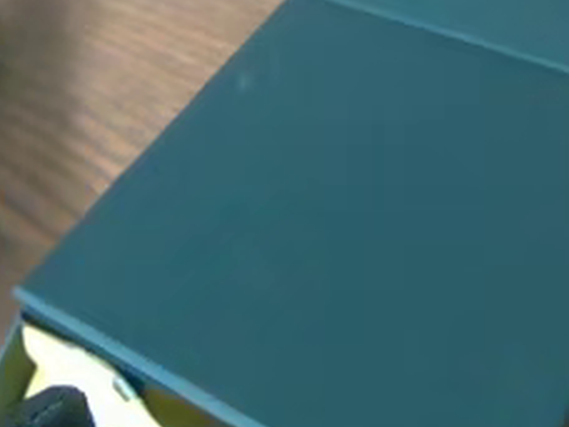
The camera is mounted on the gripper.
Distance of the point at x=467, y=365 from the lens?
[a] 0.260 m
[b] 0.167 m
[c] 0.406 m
a
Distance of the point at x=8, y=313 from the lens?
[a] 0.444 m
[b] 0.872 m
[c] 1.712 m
a
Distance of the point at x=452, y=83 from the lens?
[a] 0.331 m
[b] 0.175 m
a
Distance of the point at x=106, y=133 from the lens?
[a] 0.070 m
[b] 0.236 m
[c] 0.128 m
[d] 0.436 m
d
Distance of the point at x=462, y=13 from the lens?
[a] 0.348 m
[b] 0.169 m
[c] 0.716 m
a
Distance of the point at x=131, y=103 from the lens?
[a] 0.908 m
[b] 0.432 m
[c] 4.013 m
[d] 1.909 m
b
